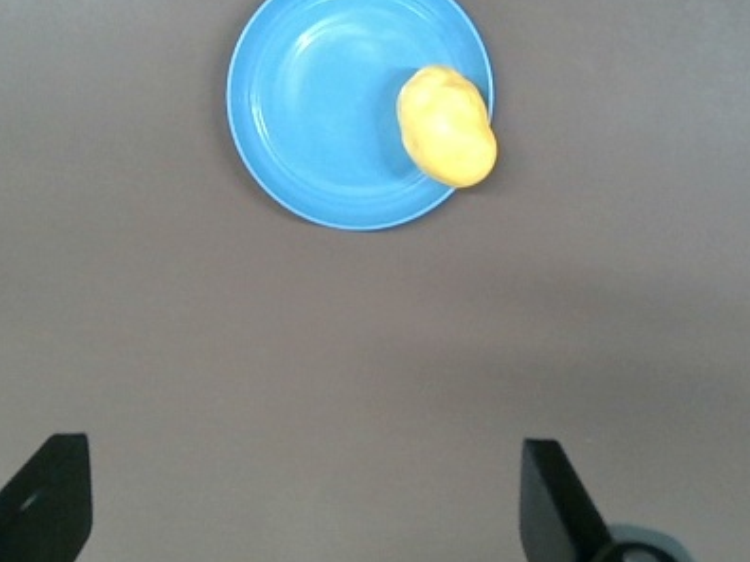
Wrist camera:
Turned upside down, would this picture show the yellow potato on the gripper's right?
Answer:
No
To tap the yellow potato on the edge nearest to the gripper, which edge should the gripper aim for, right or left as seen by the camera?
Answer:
Left
